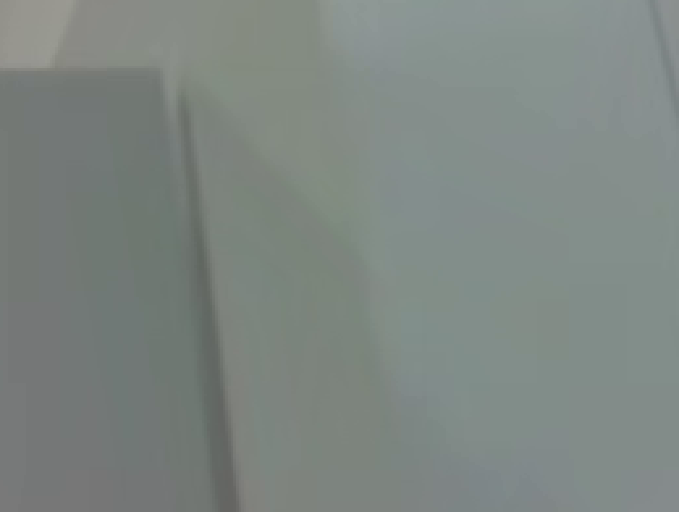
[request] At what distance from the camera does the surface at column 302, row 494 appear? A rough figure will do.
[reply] 121 cm
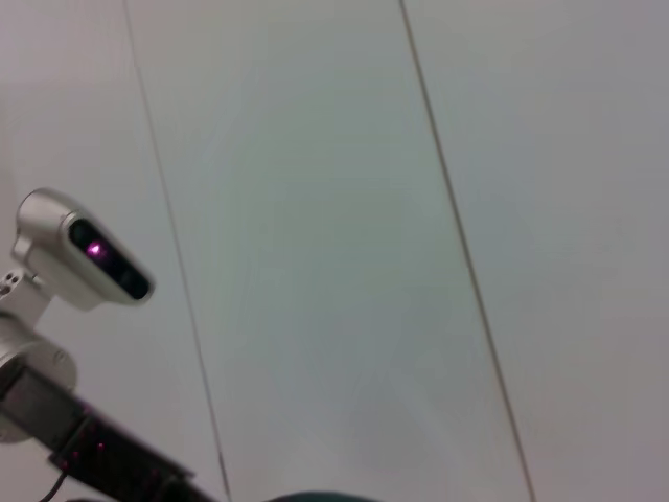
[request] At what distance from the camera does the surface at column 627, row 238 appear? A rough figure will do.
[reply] 42 cm
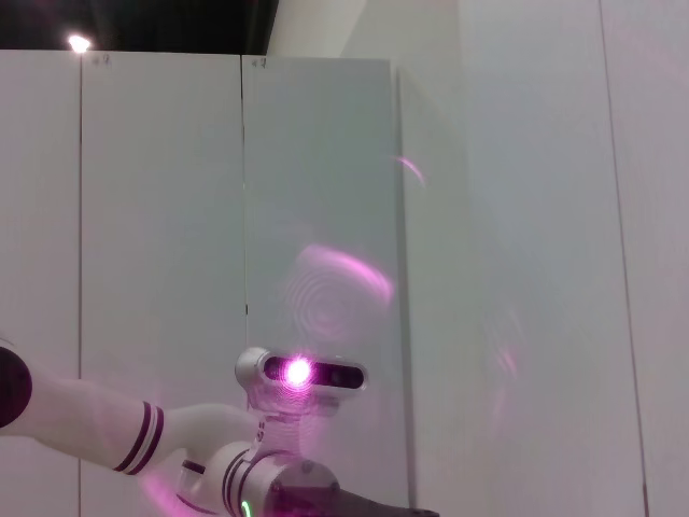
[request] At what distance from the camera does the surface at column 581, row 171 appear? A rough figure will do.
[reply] 79 cm
